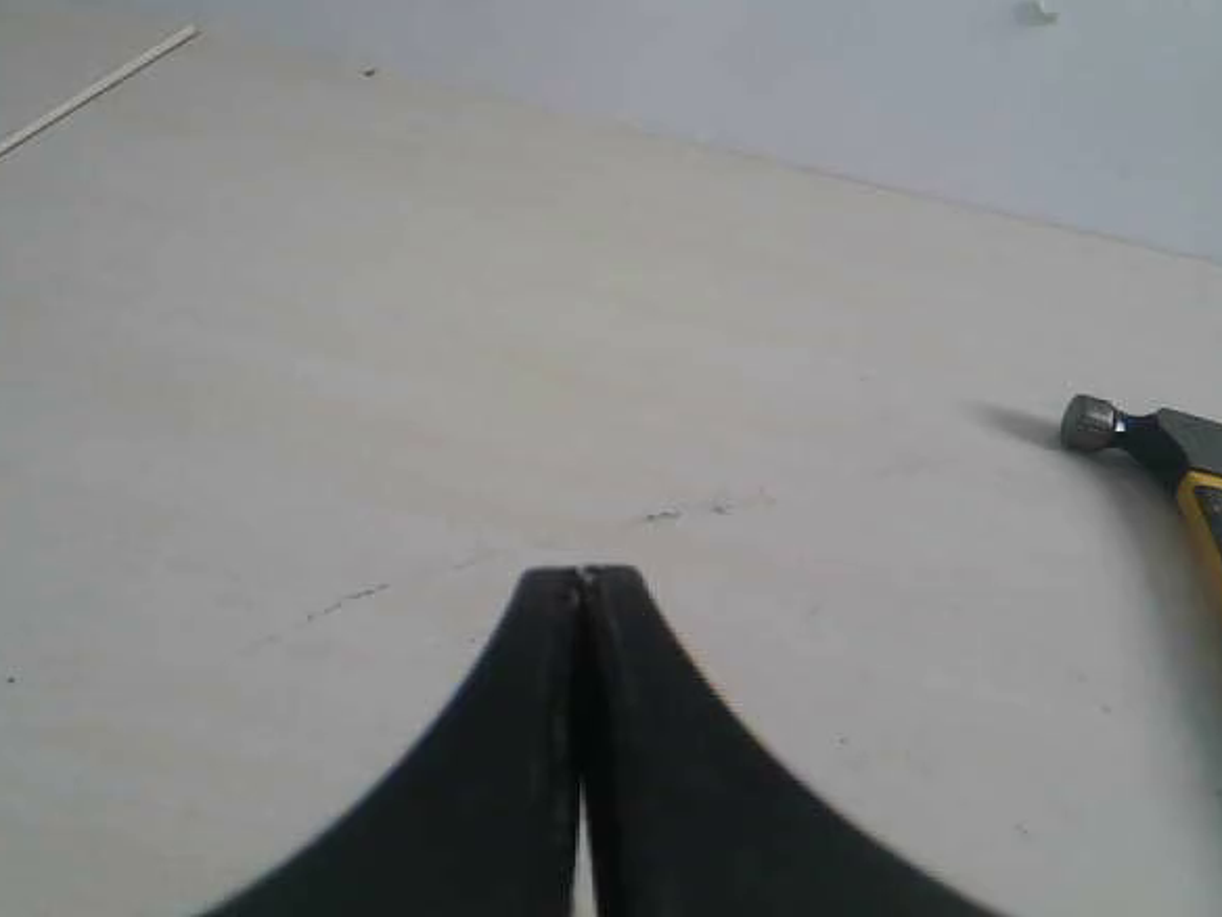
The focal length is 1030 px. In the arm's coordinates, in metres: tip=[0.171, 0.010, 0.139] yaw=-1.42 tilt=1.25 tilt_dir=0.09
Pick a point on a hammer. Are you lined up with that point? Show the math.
Hammer: at (1162, 438)
Going straight down, the gripper lands: below the image
Offset right in the image: about 0.279 m
Offset up in the image: about 0.250 m
Image right, in the arm's axes = (cos(yaw), sin(yaw)) = (cos(-1.42), sin(-1.42)) = (0.150, -0.989)
Image up, in the arm's axes = (-sin(yaw), cos(yaw)) = (0.989, 0.150)
Move = offset right * image right + offset up * image up = 0.279 * (0.150, -0.989) + 0.250 * (0.989, 0.150) = (0.289, -0.238) m
Target = tip + move = (0.171, 0.010) + (0.289, -0.238) = (0.460, -0.228) m
Length of the move = sqrt(0.289^2 + (-0.238)^2) = 0.374 m
Lined up (within 0.02 m)? 0.374 >= 0.02, so no
